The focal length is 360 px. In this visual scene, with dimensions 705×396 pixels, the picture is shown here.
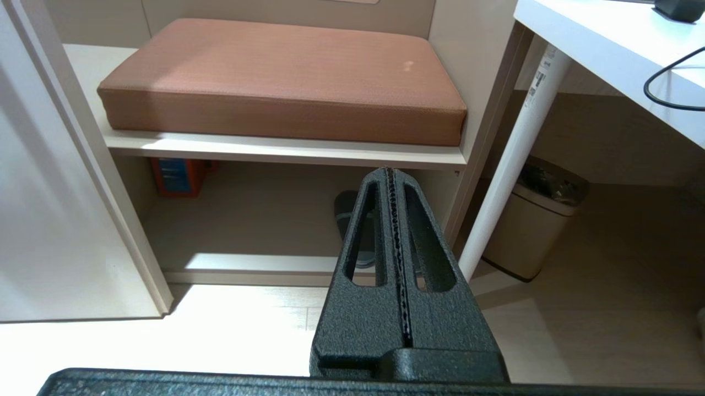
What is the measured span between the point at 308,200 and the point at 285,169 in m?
0.162

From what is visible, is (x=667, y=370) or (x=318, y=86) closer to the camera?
(x=318, y=86)

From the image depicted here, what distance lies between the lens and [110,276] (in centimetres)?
71.7

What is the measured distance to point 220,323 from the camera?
2.723 ft

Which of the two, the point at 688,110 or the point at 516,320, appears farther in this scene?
the point at 516,320

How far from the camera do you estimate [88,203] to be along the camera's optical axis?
0.596 metres

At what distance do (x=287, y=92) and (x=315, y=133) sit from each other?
0.092m

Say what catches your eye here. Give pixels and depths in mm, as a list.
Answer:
- pale floor (220, 324): 828 mm

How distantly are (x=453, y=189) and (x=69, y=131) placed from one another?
665 millimetres

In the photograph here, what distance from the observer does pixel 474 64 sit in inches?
25.51

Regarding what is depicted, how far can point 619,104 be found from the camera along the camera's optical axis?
118.2 cm

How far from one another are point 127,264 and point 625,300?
1241 mm

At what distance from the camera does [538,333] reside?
875mm

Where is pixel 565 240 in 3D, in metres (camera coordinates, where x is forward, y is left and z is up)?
(1.114, -0.667, -0.134)

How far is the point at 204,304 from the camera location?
86.1cm

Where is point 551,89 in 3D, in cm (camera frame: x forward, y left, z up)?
(49.3, -27.6, 15.2)

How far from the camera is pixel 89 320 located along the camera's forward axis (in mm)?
802

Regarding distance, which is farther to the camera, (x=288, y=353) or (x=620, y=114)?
(x=620, y=114)
